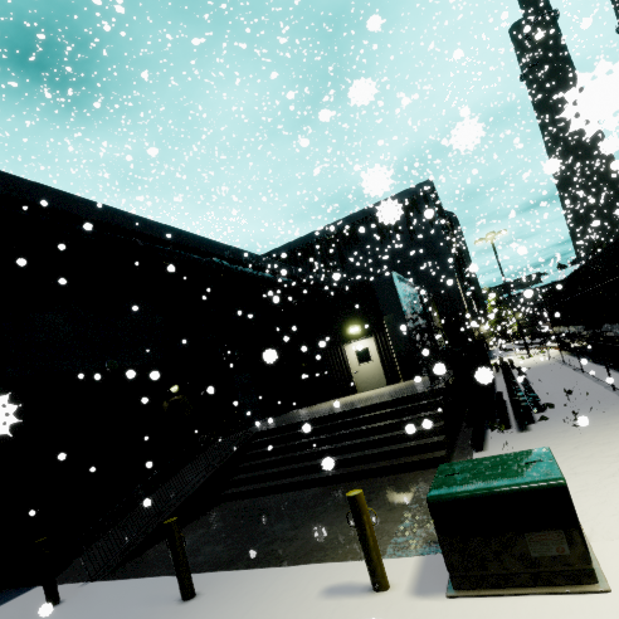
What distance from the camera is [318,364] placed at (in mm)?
20141

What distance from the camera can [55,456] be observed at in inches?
438

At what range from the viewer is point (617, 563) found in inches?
149

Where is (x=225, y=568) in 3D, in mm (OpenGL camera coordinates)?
(-1429, -4449, -6522)

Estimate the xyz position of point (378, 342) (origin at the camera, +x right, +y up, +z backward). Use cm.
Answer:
(324, -167, -1882)

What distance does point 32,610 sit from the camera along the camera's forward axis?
6861 mm

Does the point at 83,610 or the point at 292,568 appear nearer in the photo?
the point at 292,568

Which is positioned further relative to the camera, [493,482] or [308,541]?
[308,541]

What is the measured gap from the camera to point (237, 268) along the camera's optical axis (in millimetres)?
20215

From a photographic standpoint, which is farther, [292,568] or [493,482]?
[292,568]

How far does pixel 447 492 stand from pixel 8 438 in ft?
36.8

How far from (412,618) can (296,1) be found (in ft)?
47.1

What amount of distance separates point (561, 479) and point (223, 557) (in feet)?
19.5

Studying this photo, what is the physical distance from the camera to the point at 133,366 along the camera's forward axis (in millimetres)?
14604

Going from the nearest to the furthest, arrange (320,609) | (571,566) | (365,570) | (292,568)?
(571,566), (320,609), (365,570), (292,568)

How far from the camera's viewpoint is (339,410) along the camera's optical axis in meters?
13.0

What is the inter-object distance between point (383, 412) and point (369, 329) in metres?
7.79

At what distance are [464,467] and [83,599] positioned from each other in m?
6.98

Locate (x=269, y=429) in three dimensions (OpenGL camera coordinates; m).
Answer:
(-1.35, -4.19, -13.53)

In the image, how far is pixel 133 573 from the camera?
751 cm

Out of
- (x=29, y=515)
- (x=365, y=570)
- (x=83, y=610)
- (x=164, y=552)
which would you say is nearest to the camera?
(x=365, y=570)

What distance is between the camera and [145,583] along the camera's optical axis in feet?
22.0

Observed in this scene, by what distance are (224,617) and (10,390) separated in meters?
9.29
